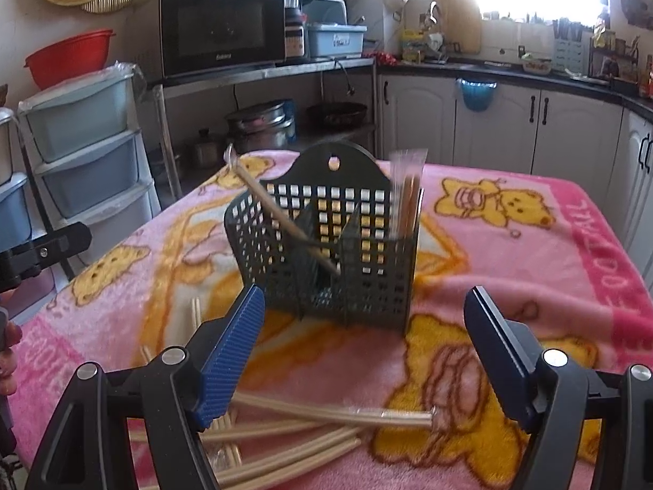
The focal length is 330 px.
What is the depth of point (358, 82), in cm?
169.8
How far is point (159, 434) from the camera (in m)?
0.045
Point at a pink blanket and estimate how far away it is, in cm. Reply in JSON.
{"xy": [534, 240], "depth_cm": 43.1}
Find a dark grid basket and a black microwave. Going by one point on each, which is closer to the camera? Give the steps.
Dark grid basket: pixel (335, 192), depth: about 33.6 cm
Black microwave: pixel (193, 31), depth: about 73.7 cm
Compare the depths: 33.6 < 73.7
Answer: dark grid basket
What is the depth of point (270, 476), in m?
0.160
